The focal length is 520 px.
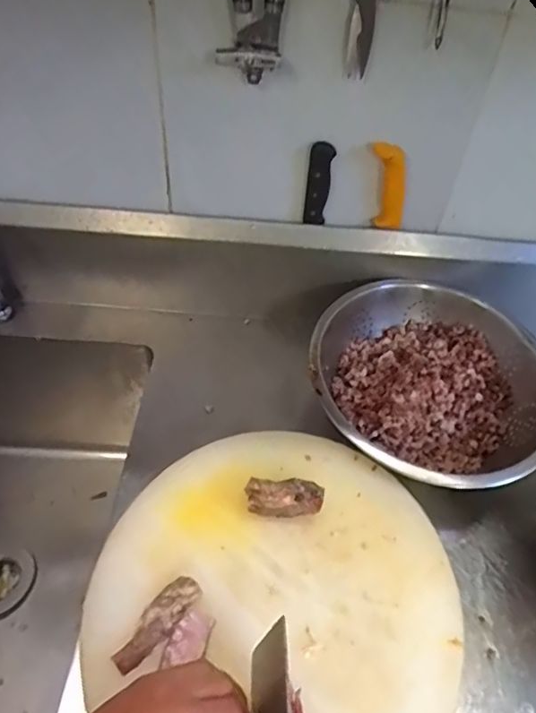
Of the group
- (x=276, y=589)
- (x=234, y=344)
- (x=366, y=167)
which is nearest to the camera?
(x=276, y=589)

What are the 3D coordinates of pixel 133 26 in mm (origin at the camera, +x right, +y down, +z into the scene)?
(-145, -356, 543)

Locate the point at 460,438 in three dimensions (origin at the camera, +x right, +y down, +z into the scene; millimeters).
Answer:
(262, 110, 707)

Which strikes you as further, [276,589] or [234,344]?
[234,344]

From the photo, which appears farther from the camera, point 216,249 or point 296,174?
point 216,249

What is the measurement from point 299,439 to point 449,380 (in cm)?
24.0

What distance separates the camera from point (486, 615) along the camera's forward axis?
0.622 metres

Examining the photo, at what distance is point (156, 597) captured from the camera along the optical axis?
1.773 ft

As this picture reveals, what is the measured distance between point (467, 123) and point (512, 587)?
582 mm

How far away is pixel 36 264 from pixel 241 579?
1.846 feet

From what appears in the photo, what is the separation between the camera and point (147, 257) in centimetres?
83.4

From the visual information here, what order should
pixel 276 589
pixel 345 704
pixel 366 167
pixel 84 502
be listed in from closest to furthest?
1. pixel 345 704
2. pixel 276 589
3. pixel 366 167
4. pixel 84 502

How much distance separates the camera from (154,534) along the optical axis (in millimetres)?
578

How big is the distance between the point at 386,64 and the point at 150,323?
539mm

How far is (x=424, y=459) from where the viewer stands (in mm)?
703

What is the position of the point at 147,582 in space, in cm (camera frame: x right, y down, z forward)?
(-11.6, 21.9, 54.7)

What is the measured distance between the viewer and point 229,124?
0.719m

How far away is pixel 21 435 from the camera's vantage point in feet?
3.573

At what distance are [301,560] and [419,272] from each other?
1.528 ft

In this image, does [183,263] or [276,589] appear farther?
[183,263]

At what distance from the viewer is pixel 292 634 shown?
0.534 m

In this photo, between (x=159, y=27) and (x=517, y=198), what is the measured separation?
59.1cm

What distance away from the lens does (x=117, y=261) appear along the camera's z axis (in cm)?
83.7
